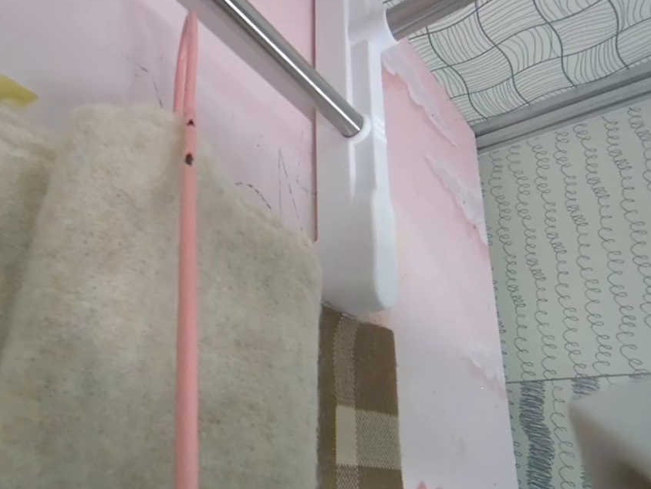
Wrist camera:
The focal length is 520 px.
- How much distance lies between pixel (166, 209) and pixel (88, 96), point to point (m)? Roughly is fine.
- 0.09 meters
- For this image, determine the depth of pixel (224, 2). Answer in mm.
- 260 millimeters
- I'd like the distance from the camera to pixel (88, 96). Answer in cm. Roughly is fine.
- 21 centimeters
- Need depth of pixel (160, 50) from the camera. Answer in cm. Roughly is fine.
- 26 centimeters
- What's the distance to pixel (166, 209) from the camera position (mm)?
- 167 millimeters
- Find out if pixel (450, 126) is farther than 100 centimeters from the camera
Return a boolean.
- False
